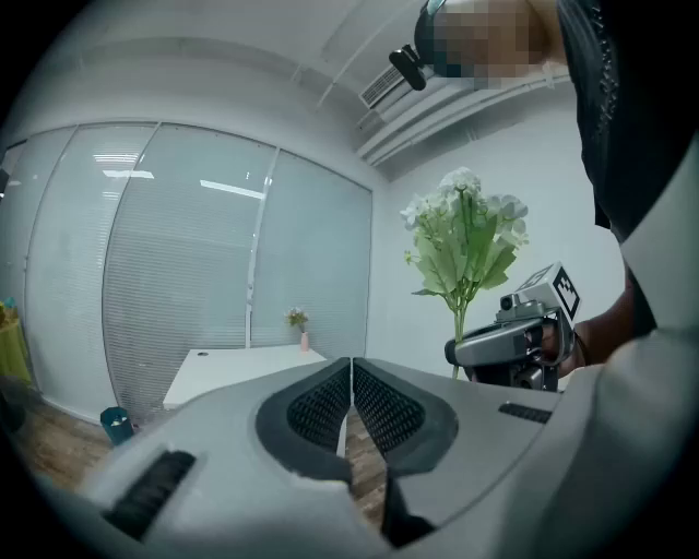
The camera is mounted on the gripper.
Q1. closer one? the spot at pixel 342,311 / the spot at pixel 248,216
a: the spot at pixel 248,216
b: the spot at pixel 342,311
A1. a

Q2. How much distance separates the camera from the spot at pixel 201,276?
a: 0.849 m
b: 1.792 m
A2. a

Q3. Ranking the spot at pixel 354,193 and the spot at pixel 489,190 by distance from the camera, which comes out farther?
a: the spot at pixel 489,190
b: the spot at pixel 354,193
A3. b

Q4. Give an estimate of the distance between the spot at pixel 248,216 and the spot at pixel 235,146.
a: 1.936 m
b: 1.110 m
c: 0.636 m
A4. c

Q5. what depth is the spot at pixel 235,146 at
a: 2.062 m
b: 4.530 m
c: 9.955 m
d: 0.938 m
A5. d

